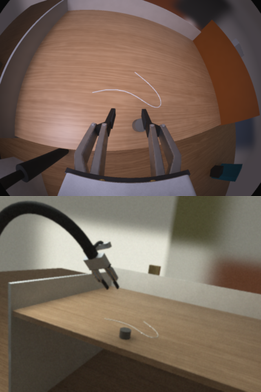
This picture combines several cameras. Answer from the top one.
[request] Operator question: is the cylinder to the gripper's left in this view?
[reply] No
[request] So how far away from us is the cylinder in this picture? A rough figure will do.
[reply] 33 centimetres
